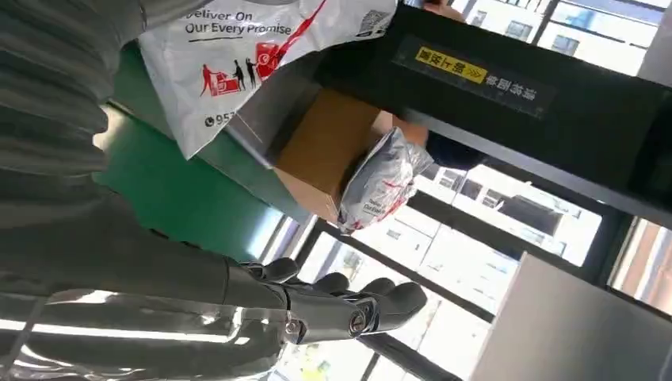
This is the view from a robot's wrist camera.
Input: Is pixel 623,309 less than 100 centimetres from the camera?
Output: No
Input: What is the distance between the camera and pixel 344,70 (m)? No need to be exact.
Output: Depth: 0.49 metres.
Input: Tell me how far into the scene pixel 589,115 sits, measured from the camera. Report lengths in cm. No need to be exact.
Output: About 40 centimetres.
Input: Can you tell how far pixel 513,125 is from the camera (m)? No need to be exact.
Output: Depth: 0.42 metres.
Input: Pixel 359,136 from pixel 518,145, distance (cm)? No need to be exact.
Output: Close to 22 centimetres.
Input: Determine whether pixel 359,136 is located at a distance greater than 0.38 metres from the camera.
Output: Yes
